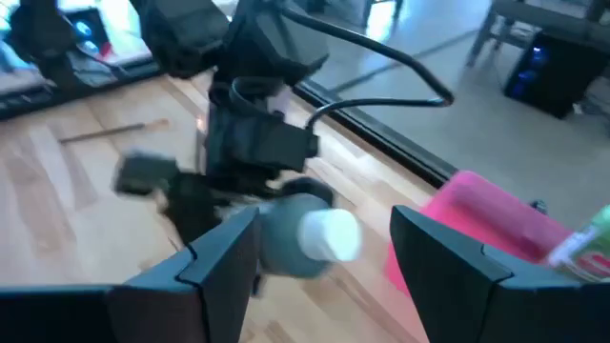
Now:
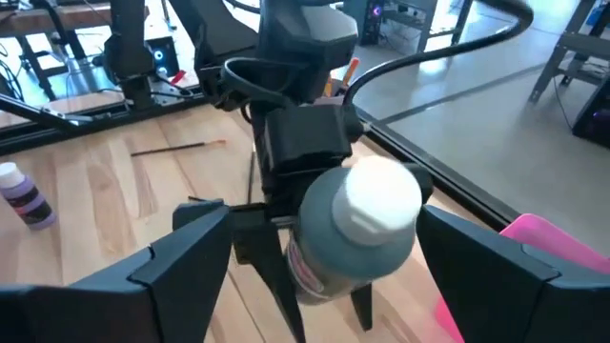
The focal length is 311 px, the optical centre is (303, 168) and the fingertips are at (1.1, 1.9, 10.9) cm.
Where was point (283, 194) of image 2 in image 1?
[229, 174]
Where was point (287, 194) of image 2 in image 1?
[233, 176]
